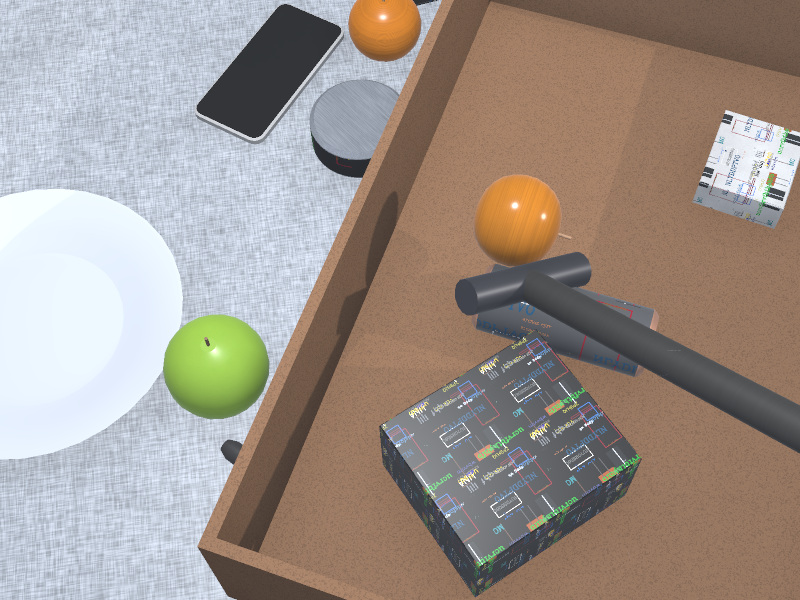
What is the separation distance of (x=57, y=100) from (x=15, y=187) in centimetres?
9.7

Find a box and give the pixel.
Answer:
(507,460)

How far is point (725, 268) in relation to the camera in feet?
2.977

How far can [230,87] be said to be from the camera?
1003 mm

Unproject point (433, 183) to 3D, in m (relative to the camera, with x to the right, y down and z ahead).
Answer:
(0.028, -0.099, 0.954)

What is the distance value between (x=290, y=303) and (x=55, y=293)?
0.191 m

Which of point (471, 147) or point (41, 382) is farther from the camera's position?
point (471, 147)

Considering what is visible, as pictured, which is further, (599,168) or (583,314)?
(599,168)

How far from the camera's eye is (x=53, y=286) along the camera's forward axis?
2.991 feet

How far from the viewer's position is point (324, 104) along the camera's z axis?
37.68 inches

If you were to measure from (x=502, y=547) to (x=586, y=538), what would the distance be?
4.09 inches

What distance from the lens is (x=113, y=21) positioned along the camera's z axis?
1055mm

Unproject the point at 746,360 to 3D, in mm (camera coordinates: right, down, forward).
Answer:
(268, 47, 867)

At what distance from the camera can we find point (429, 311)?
2.934 ft

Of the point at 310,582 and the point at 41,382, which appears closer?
the point at 310,582

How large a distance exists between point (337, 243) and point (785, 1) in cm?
44.5

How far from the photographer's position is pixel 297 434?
0.813 m

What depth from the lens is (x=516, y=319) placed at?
84.0 centimetres
